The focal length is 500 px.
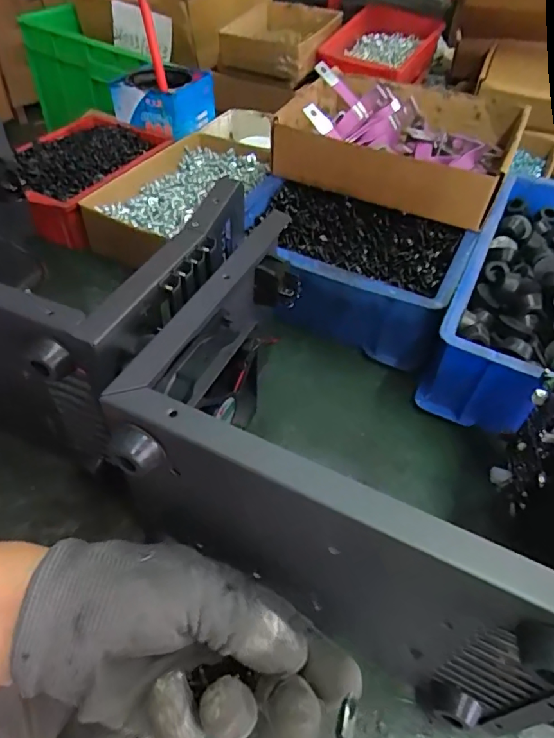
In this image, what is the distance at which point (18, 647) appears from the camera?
0.661 feet

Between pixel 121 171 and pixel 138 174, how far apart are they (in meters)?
0.021

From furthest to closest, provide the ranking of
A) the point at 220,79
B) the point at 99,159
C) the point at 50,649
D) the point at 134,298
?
the point at 220,79 > the point at 99,159 > the point at 134,298 > the point at 50,649

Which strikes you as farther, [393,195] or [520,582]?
[393,195]

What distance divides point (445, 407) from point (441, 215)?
185 millimetres

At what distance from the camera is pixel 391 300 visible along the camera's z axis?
0.393 m

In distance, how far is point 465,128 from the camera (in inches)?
22.41

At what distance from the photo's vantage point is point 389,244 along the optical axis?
476mm

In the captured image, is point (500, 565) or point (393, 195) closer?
point (500, 565)

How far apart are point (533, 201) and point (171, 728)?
0.563m

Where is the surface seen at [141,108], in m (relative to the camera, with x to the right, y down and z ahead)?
(-0.165, -0.316, 0.602)

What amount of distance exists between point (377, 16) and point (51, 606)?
0.955 m

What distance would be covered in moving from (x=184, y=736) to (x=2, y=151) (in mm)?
430

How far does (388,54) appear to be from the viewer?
0.822 meters

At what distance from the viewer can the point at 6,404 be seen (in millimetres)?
333

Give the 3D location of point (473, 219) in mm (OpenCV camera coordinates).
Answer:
(176, -134, 444)

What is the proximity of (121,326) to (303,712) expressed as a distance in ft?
0.617

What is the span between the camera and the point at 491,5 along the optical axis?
0.699 metres

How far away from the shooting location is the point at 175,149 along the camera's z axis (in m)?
0.595

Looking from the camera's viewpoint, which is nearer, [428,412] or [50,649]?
[50,649]

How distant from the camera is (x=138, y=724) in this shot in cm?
22.0

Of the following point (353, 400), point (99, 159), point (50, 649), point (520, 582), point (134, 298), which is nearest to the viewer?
point (520, 582)

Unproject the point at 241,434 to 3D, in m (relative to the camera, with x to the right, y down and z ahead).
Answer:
(-0.014, 0.027, 0.204)
